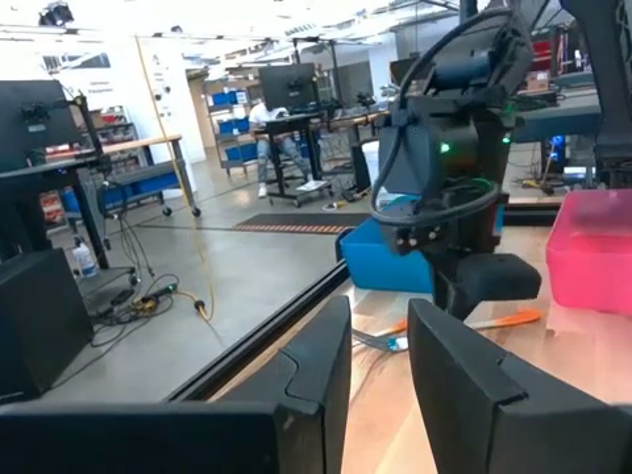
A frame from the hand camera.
I want the one farther from the camera, pixel [556, 128] or pixel [444, 150]. Answer in JSON.
=> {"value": "pixel [556, 128]"}
Pixel [187, 206] is how far from the camera in metres? Answer in JSON.
=> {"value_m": 5.56}
Give the 3D distance separating pixel [465, 184] and pixel [556, 128]. Answer in metres. Answer in JSON.
=> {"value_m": 0.82}
Give the depth of pixel [361, 190] relative to the camera. Answer in metres. Answer in JSON.
=> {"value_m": 4.86}
I want to know how far pixel [91, 187] is from the camera. Answer in metres. Answer in JSON.
=> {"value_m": 3.29}
From this vantage point, how far off is pixel [465, 184] in metres? Answer in JSON.
=> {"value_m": 0.36}
